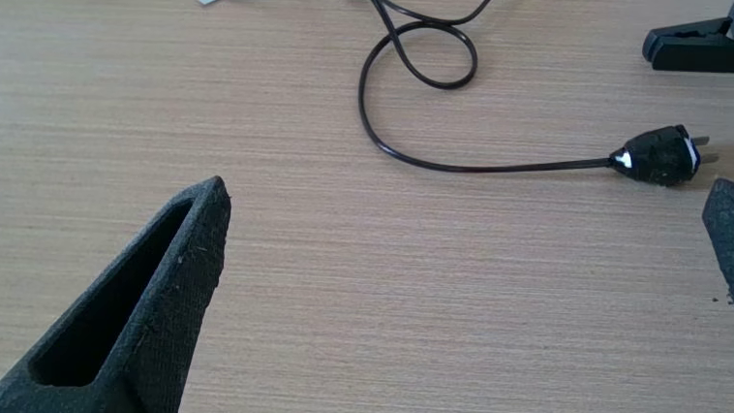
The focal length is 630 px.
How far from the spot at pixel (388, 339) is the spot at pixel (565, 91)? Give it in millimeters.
Roughly 196 mm in a straight line.
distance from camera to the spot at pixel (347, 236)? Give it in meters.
The depth is 0.33 m.
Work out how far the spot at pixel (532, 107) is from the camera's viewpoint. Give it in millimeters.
I'd say 374 mm.
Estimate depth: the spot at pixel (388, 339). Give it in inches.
I'd say 11 in.
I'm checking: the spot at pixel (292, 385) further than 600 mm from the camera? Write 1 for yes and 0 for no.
0
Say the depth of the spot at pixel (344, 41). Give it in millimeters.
That's 422 mm.
